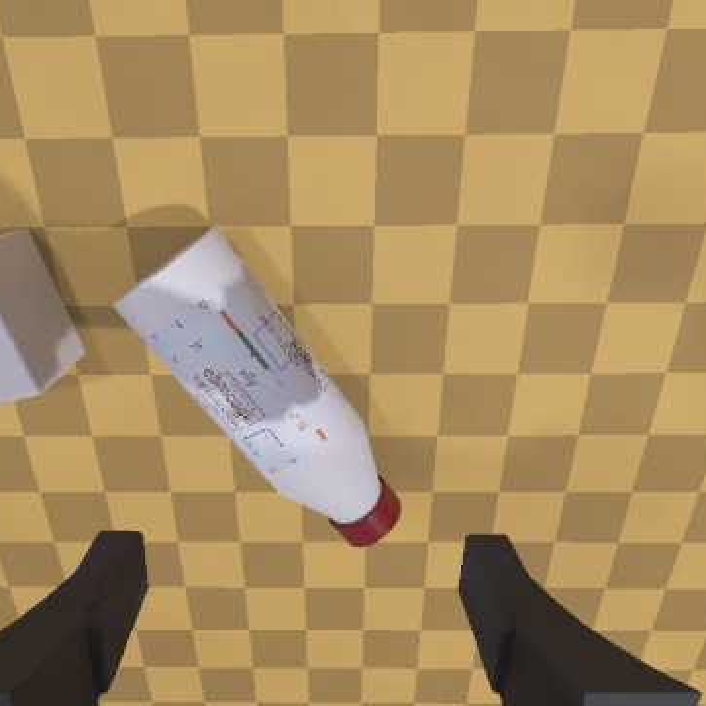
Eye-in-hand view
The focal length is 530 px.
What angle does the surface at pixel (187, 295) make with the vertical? 69 deg.
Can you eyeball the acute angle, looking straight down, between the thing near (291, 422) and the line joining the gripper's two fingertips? 54 deg.
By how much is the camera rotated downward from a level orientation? 66 deg.
